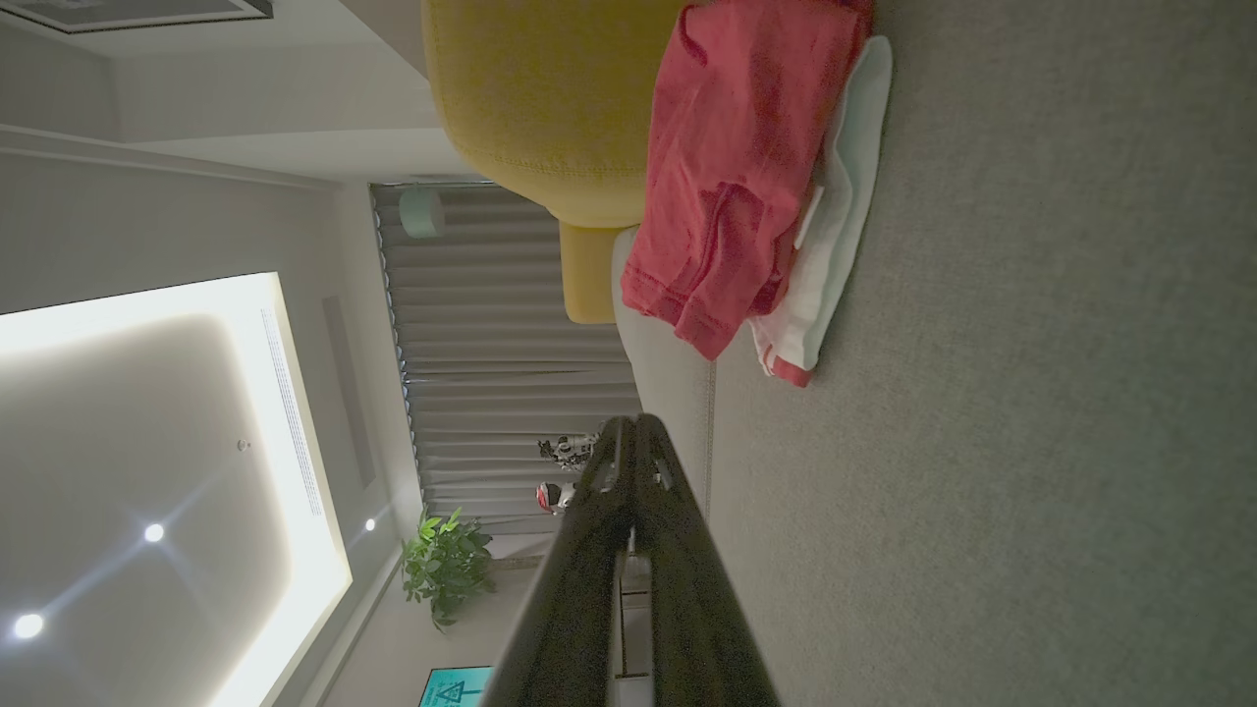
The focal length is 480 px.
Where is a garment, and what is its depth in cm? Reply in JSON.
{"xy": [788, 330], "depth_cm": 22.9}
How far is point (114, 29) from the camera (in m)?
1.265
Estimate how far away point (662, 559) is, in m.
0.071
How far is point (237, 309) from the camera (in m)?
2.629
